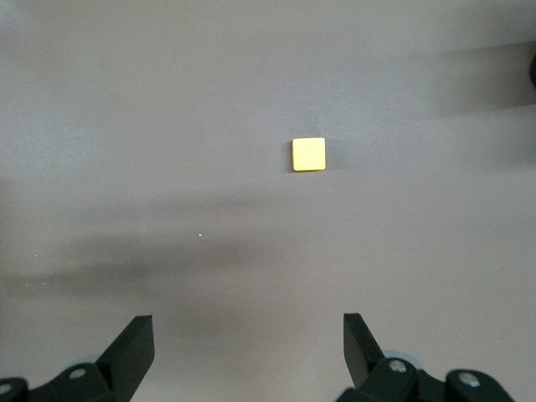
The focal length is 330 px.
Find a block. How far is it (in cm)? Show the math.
Pixel: (307, 155)
Opposite edges: (291, 155), (325, 153)
Size in the image = √((325 − 291)² + (155 − 153)²) = 34 px
Real size ≈ 5.2 cm
Distance = focal length × real size / size in the image = 330 × 5.2 / 34 = 50.5 cm
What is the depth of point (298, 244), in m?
0.574
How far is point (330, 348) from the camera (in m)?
0.598
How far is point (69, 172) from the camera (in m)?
0.574
